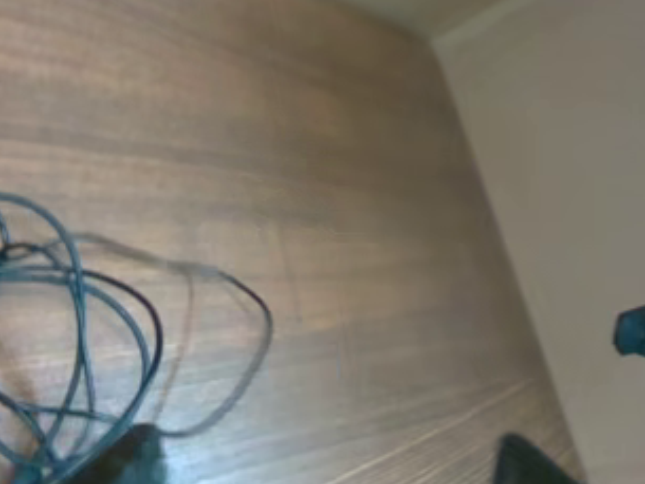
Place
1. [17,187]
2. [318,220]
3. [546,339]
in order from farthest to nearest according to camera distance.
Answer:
1. [546,339]
2. [318,220]
3. [17,187]

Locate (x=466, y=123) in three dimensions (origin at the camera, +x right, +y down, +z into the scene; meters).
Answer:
(0.213, -0.175, 1.006)

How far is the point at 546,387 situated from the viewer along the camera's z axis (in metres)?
0.91

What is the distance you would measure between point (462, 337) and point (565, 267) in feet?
0.76

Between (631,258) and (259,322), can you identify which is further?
(631,258)

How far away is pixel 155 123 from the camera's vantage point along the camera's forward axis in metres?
0.54

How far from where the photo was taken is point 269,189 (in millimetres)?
615

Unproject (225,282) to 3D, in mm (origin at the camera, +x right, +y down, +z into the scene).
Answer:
(-75, 31, 534)

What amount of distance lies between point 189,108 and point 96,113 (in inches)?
3.70

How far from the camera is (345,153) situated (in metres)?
0.73

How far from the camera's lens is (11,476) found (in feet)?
1.21

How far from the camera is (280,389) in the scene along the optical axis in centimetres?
53.8

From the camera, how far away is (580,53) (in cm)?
91.0

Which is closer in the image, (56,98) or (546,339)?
(56,98)

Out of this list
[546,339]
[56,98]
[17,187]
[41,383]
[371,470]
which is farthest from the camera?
[546,339]

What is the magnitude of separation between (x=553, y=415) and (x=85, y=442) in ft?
2.17

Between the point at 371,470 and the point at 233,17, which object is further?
the point at 233,17

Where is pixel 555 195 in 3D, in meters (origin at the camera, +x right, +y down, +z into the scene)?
(0.319, -0.064, 0.930)

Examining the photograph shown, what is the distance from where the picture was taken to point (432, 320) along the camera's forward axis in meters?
0.74

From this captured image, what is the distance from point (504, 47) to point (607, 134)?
0.648 feet

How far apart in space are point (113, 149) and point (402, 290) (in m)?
0.35

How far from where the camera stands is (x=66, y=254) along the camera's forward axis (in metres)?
0.44

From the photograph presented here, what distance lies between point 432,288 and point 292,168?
22.8 cm
